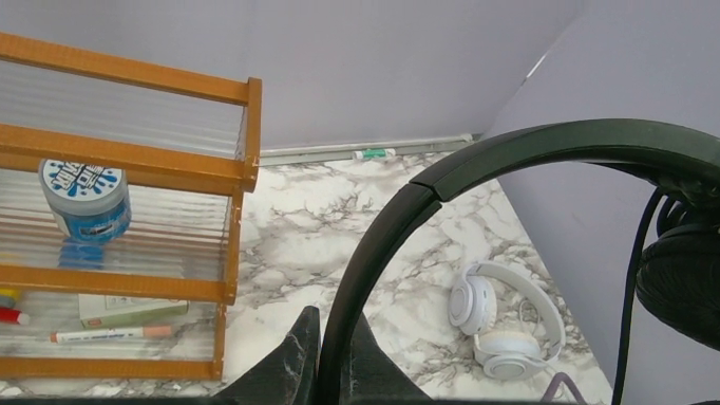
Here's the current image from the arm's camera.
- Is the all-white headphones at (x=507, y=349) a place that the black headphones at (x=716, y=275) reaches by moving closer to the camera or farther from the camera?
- farther
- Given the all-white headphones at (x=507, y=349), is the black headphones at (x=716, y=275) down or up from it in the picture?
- up
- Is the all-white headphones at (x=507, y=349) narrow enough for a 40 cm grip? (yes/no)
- yes
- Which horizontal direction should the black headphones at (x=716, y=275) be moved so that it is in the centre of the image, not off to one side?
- left
